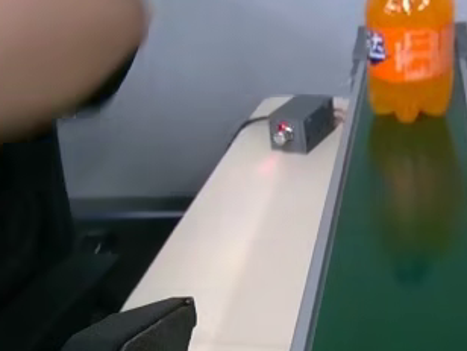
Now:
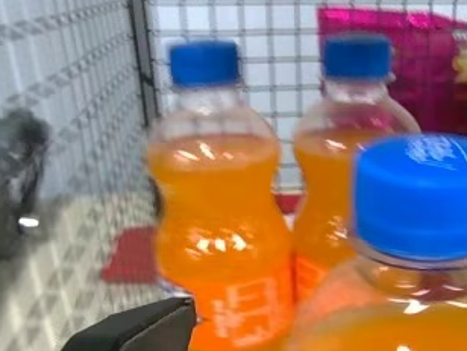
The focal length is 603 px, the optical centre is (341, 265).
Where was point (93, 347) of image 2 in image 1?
on the gripper
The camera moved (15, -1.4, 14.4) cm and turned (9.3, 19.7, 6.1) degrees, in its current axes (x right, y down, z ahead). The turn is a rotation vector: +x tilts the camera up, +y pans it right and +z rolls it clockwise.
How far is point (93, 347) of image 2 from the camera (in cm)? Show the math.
In image 1: it moves with the camera, so can't triangulate
Depth by eye ≈ 7.5 cm
